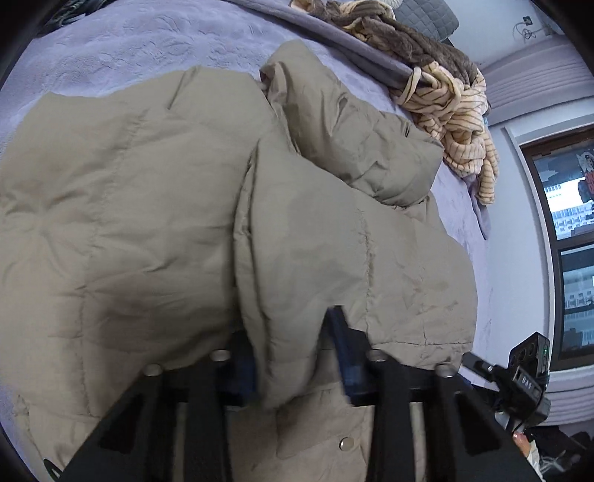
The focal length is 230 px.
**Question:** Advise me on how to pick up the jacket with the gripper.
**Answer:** Pinch a raised fold of the fabric firmly and lift slowly so it doesn't slip or snag on the bedding.

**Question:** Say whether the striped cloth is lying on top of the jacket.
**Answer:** No, the striped cloth is off beyond the jacket, near the edge of the bed.

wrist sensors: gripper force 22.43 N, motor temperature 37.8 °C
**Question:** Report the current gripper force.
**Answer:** 22.43 N

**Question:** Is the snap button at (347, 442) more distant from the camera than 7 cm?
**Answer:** yes

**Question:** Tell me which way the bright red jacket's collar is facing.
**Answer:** The jacket is khaki, not red.

